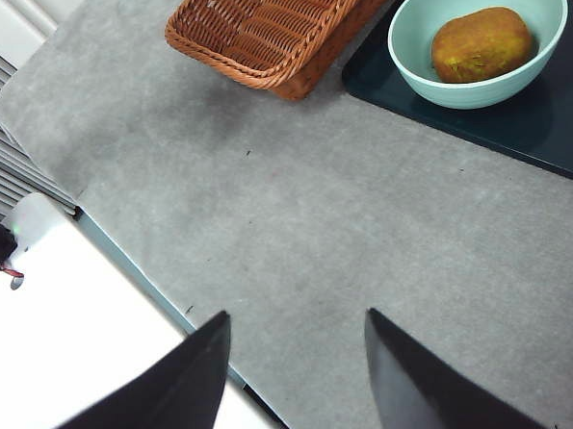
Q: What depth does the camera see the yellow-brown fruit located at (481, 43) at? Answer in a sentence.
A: That's 316 mm.
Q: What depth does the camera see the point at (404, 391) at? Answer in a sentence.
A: That's 87 mm.
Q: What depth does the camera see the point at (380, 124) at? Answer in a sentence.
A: That's 380 mm.
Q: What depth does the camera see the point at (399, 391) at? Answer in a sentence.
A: That's 91 mm.
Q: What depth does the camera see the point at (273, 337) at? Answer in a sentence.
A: That's 332 mm.
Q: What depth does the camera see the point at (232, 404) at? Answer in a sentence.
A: That's 321 mm.
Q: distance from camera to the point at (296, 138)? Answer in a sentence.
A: Its depth is about 410 mm.
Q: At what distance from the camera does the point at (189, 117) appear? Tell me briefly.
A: Looks like 485 mm.
